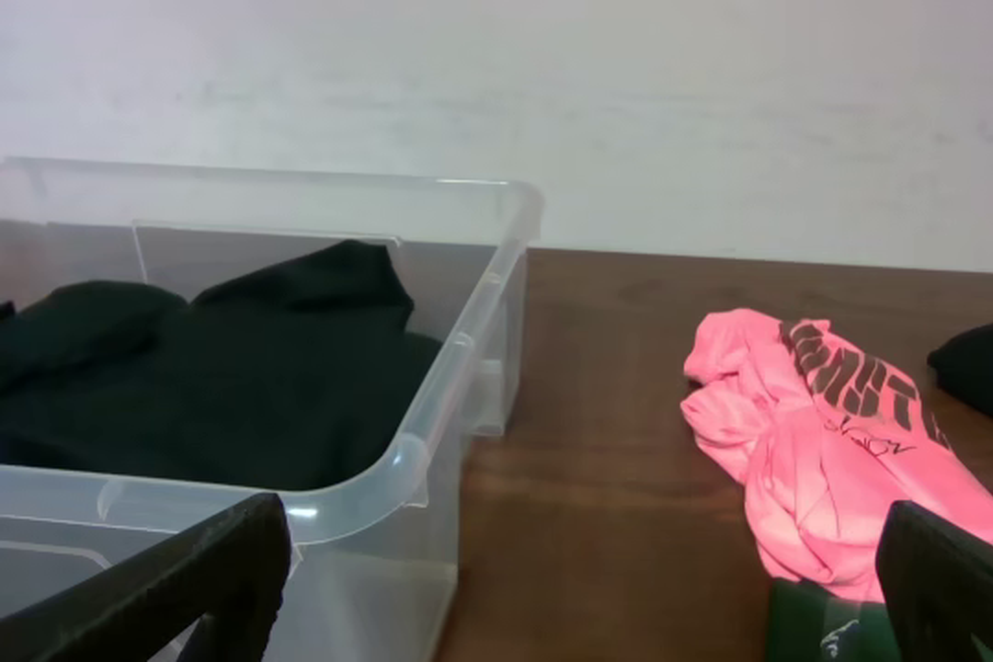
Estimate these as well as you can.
Distance from the end of the fingers to the container at <177, 228>, please. No need to be exact. Don't use digits. Forty-two centimetres
sideways offset the pink garment at <806, 414> vs gripper
No need to be exact. Don't use digits. Twelve centimetres right
Where along the depth axis is the pink garment at <806, 414>, counting from the camera? No need to be exact. Don't use digits. Thirty-three centimetres
Left or right of the gripper: the green cloth at <247, 387>? Left
What's the camera depth reading for the green cloth at <247, 387>? No need to be exact. Don't use digits. Thirty centimetres
